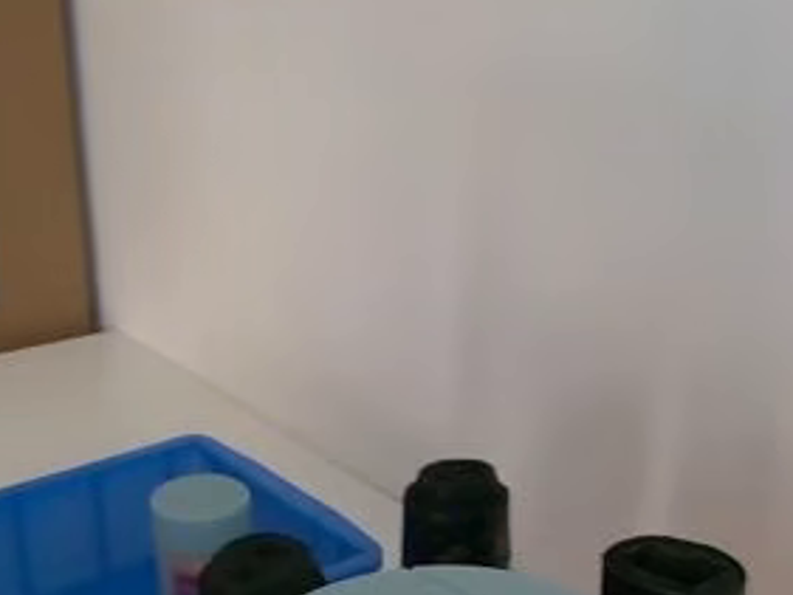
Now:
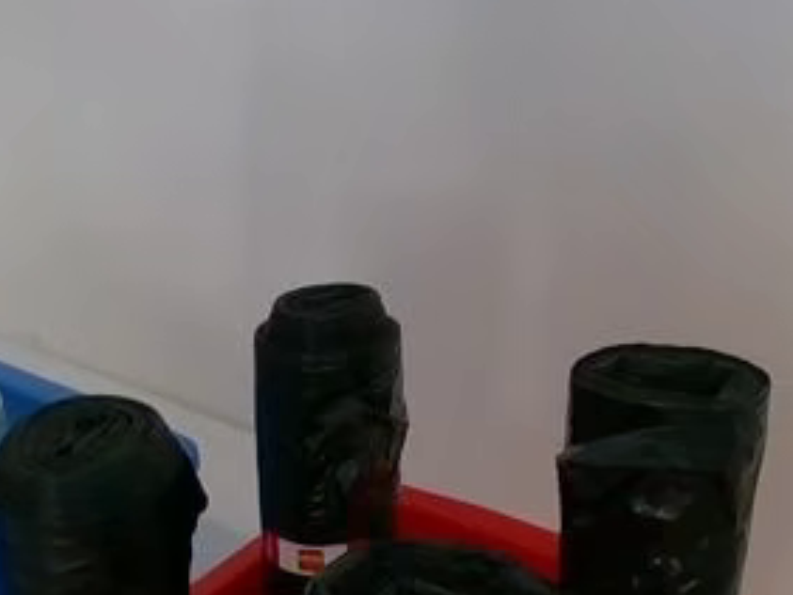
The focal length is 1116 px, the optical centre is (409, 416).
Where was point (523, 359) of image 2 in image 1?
[660, 509]
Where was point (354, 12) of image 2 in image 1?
[548, 220]
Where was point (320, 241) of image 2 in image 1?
[513, 390]
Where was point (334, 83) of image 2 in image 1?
[531, 270]
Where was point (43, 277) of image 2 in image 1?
[309, 385]
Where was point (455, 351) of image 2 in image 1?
[609, 493]
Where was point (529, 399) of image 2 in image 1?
hidden
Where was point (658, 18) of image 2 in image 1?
[772, 257]
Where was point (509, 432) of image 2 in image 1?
hidden
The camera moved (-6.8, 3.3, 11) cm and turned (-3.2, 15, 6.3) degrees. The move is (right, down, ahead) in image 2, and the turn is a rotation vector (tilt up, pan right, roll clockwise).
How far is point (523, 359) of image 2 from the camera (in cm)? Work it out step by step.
Same point in image 1: (660, 509)
Lens distortion: small
Corrected for the turn = (660, 509) rotated by (3.2, -15, -6.3) degrees = (369, 433)
Shift in x = 369 - 523 = -154 px
Pixels from centre = 369 - 409 = -40 px
Depth = (focal length * move right - pixels from centre * move ahead) / shift = (1116 * (-6.8) - (-40) * 11) / (-154) = (-7588.8 - (-440)) / (-154) = -7148.8 / (-154) = 46.4 cm
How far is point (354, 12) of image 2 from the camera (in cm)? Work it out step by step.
Same point in image 1: (548, 220)
Lens distortion: small
Corrected for the turn = (548, 220) rotated by (3.2, -15, -6.3) degrees = (228, 156)
Shift in y = 156 - 12 = 144 px
Pixels from centre = 156 - 416 = -260 px
Depth = (focal length * move down - pixels from centre * move ahead) / shift = (1116 * 3.3 - (-260) * 11) / 144 = (3682.8 - (-2860)) / 144 = 6542.8 / 144 = 45.4 cm
